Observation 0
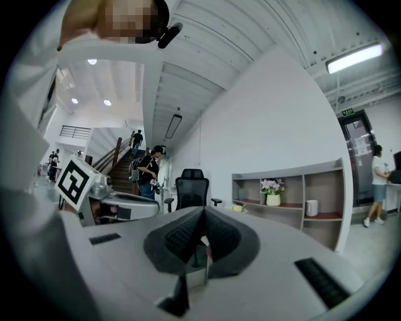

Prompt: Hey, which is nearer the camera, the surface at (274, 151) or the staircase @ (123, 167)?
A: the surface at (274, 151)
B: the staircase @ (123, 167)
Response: A

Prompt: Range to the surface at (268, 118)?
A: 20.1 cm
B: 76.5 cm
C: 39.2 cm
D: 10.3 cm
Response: B

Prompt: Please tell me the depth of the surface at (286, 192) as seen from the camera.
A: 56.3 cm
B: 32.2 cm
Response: A

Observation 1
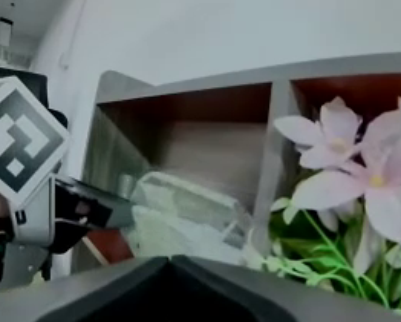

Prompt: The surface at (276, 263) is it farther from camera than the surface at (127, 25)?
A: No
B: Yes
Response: A

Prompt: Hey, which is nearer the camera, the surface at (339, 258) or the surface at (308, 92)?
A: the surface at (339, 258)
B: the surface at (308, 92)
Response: A

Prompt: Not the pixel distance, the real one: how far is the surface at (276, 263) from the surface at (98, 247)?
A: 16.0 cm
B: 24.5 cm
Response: B

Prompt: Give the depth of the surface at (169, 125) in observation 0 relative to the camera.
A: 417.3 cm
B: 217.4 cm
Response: B

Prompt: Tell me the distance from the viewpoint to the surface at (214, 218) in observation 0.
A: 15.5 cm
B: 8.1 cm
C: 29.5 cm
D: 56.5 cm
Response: B

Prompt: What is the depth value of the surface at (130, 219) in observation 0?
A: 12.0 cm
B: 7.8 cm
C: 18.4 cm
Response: A

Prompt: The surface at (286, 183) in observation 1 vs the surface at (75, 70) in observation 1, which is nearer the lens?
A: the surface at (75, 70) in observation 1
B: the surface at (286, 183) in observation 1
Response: B

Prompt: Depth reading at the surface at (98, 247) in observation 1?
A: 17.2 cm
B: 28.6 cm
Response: B

